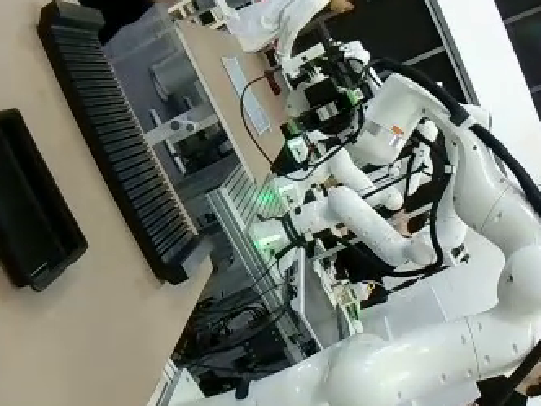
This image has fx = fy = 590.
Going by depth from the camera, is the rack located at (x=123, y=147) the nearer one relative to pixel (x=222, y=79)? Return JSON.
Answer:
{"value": true}
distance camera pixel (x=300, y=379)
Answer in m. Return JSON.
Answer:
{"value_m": 0.957}
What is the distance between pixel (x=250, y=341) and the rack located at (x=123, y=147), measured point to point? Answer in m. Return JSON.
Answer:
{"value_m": 1.641}
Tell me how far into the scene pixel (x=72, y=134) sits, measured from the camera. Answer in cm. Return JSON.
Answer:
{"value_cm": 83.5}
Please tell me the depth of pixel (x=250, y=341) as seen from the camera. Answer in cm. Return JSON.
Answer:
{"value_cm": 242.7}
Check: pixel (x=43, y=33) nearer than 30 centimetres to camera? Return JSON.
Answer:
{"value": false}
